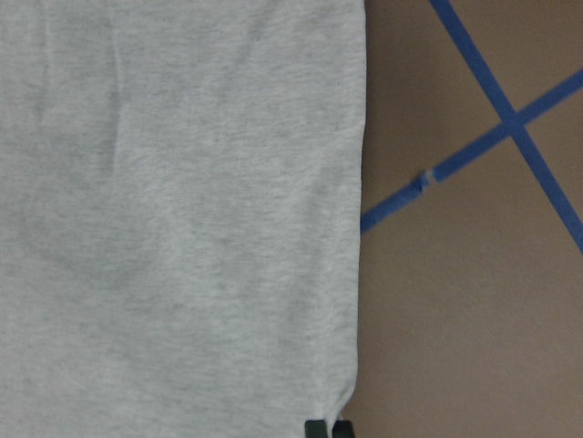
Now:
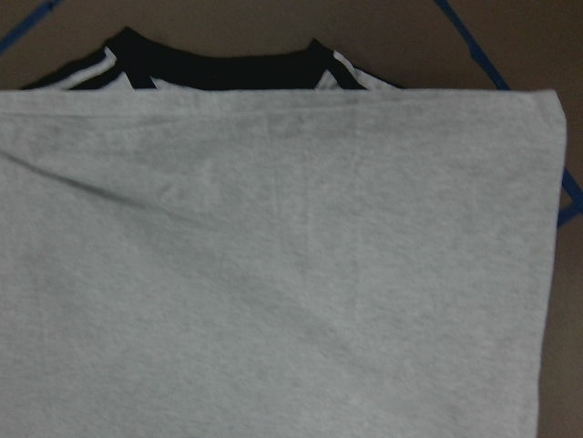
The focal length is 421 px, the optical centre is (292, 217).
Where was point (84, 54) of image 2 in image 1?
out of view
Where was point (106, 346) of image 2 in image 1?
out of view
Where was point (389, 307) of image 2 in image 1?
[270, 252]
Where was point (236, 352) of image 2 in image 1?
[62, 316]
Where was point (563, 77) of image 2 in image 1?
out of view
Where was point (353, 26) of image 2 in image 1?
out of view
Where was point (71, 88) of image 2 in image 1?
out of view
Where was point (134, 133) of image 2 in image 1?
out of view
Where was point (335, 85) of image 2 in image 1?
out of view
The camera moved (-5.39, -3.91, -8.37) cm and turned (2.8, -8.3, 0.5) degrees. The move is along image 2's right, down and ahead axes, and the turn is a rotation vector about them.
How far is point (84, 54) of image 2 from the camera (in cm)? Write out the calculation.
In image 1: out of view, so can't triangulate
Depth by eye ≈ 36.7 cm
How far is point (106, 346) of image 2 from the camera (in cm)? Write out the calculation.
In image 1: out of view, so can't triangulate
Depth by eye ≈ 36.6 cm
